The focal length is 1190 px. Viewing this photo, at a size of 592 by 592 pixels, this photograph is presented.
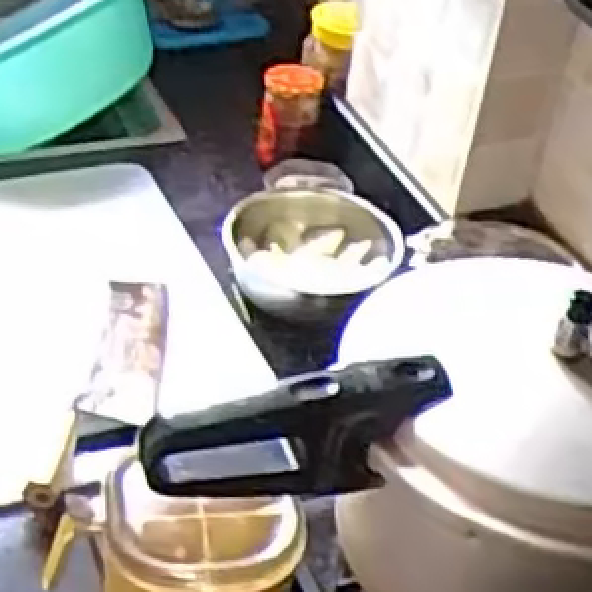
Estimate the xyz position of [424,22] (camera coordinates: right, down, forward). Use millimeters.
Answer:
(125, -267, 1152)

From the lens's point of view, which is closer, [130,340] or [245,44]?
[130,340]

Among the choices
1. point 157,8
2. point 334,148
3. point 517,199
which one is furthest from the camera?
point 157,8

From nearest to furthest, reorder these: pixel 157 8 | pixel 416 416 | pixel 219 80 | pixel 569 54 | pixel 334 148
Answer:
pixel 416 416 < pixel 569 54 < pixel 334 148 < pixel 219 80 < pixel 157 8

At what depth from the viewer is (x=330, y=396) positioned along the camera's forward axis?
0.71 metres

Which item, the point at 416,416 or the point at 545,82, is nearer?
the point at 416,416

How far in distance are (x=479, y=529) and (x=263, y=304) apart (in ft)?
1.59

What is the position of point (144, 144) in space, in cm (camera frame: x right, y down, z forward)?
(-17.7, -17.7, 137.4)

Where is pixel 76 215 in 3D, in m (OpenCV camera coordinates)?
(-0.235, -0.086, 1.261)

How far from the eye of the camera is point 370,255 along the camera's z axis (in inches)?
46.63

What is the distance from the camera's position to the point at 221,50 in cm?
150.9

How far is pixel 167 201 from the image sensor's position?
125.8 cm

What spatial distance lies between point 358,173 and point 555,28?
11.97 inches

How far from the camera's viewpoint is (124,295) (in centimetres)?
114.0

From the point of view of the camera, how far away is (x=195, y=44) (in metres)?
1.54

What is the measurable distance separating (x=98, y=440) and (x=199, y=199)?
385 mm

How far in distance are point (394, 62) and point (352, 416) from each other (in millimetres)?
604

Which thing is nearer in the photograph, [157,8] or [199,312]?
[199,312]

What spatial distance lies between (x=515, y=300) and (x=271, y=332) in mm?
364

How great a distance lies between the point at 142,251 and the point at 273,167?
191 millimetres

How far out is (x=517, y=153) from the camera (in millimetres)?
1161

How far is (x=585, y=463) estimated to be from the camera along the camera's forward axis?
2.308 feet

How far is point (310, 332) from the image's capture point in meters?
1.13
